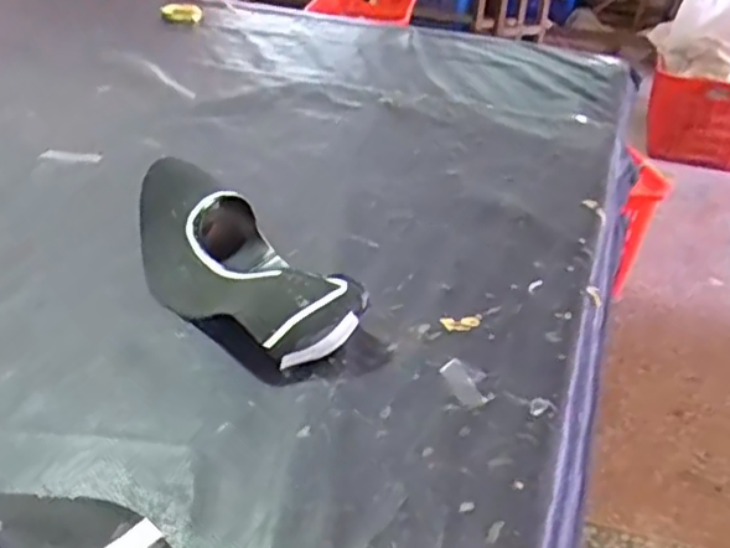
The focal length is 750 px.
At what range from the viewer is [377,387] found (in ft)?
1.64

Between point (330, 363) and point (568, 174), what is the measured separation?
380 millimetres

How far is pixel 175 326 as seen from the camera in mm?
554

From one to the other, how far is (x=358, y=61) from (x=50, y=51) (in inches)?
18.49

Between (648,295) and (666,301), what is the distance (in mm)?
55

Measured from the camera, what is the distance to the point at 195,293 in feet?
1.89

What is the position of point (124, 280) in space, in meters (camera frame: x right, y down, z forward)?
(-0.190, 0.005, 0.592)

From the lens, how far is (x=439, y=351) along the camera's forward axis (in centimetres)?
53.1

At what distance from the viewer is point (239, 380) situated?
0.51 meters

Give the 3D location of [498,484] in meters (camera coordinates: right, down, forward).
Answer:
(0.077, 0.121, 0.433)

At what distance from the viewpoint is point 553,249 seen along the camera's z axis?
25.11 inches

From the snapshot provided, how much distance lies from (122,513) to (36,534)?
4.3cm

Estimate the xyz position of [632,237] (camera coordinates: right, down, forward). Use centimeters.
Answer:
(70.7, -9.7, 198.1)

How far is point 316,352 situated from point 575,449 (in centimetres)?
17.9

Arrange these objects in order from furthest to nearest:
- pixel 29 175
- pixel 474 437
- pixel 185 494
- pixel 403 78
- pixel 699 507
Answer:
pixel 699 507
pixel 403 78
pixel 29 175
pixel 474 437
pixel 185 494

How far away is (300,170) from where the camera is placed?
76.1 centimetres

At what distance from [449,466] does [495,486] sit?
1.16 inches

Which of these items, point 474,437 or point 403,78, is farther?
point 403,78

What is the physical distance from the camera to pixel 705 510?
57.36 inches

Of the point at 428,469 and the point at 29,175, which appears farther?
the point at 29,175

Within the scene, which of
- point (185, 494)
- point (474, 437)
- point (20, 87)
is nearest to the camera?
point (185, 494)

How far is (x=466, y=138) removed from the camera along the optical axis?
85.1 cm

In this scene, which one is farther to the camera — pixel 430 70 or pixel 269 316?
pixel 430 70
